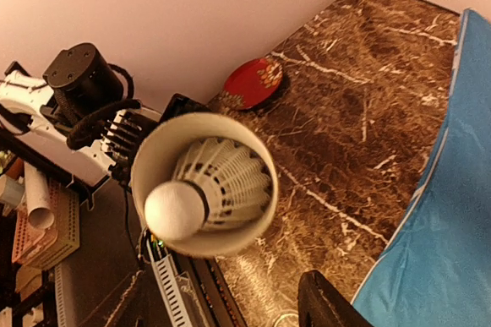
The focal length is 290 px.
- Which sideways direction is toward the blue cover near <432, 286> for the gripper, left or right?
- right
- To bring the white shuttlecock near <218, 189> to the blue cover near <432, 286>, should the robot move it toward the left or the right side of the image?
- right
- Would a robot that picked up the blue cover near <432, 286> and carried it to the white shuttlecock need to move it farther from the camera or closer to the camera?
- closer
